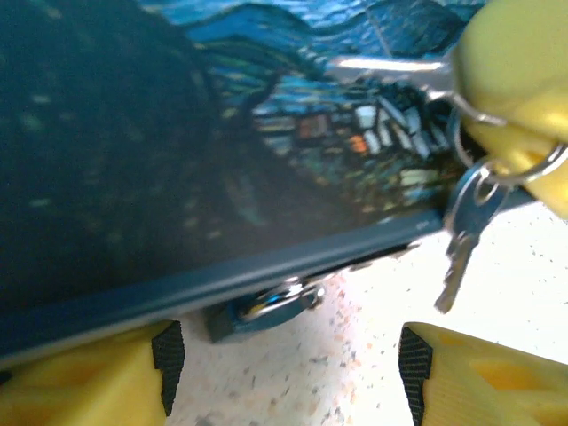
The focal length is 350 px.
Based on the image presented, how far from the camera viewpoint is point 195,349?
0.329ft

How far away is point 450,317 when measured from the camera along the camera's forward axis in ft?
0.47

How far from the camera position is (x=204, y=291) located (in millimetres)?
70

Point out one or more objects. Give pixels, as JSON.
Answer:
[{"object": "ring", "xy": [527, 174]}, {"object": "key", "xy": [382, 67]}, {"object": "padlock", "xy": [266, 309]}]

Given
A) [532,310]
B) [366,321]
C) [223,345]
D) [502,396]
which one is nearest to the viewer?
[502,396]

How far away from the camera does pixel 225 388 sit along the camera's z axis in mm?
100

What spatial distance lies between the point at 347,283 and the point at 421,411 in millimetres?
54

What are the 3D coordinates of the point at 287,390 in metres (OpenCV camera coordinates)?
(0.001, 0.056, 0.107)

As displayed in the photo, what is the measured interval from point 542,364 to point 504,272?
0.12 meters

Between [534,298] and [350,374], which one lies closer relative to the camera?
[350,374]

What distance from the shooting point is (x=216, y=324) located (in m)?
0.10

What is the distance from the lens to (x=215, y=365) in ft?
0.33

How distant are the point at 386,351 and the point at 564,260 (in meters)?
0.14

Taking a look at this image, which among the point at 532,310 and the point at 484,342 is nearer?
the point at 484,342

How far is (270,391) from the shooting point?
0.10 metres

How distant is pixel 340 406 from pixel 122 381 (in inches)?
3.00

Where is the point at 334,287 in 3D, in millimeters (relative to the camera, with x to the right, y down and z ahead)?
(18, 27, 127)

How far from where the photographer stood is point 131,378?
0.07 meters
